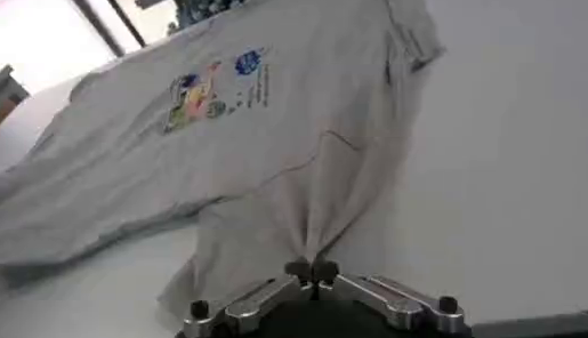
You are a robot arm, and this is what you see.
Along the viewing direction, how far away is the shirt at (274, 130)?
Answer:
361 millimetres.
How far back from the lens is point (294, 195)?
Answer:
285 millimetres.
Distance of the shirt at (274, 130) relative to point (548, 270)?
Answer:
245 millimetres.
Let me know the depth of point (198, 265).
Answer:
271 millimetres.
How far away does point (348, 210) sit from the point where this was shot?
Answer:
262 millimetres.
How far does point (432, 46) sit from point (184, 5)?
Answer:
1562 millimetres.
